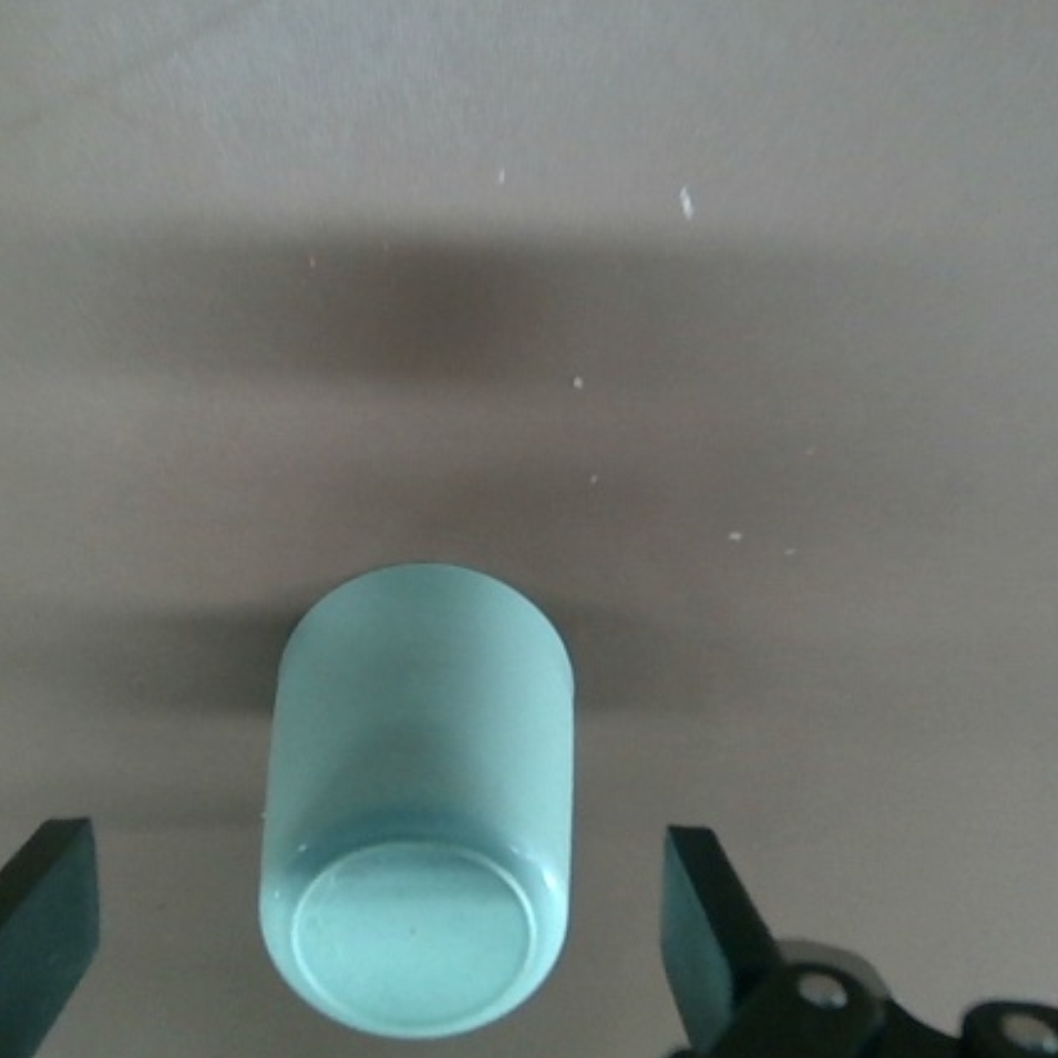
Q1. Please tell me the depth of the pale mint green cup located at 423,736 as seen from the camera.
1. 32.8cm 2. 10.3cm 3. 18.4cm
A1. 3

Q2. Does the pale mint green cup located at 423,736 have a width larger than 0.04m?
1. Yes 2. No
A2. 1

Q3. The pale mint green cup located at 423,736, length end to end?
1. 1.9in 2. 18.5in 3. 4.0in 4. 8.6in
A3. 3

